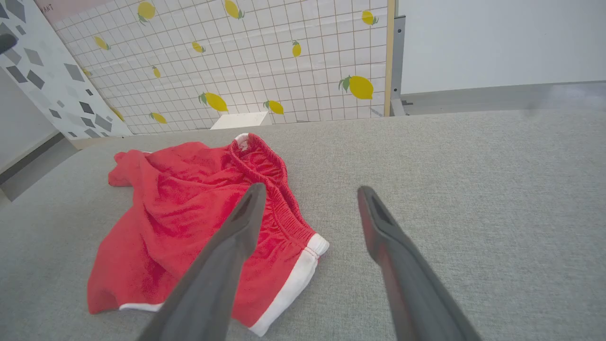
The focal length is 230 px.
Please report the distance between the lens and the point at (77, 279).
I'd say 23.9 centimeters.
For this image, is the point at (343, 274) less than 30 centimeters away from the camera? Yes or no?
yes
Estimate the distance that separates the point at (77, 279) and the point at (547, 64).
I'd say 136.9 centimeters.
What depth does the camera see the point at (189, 235) at?
That's 22.2 centimeters.
How far is the point at (44, 248) from where the picture was taken?
Roughly 28.3 centimeters from the viewpoint.
Relative to the camera, is the point at (434, 249) farther off than the point at (547, 64)? Yes or no?
no
Could you estimate how far the point at (132, 31) is from the camera?
Around 83.1 centimeters.
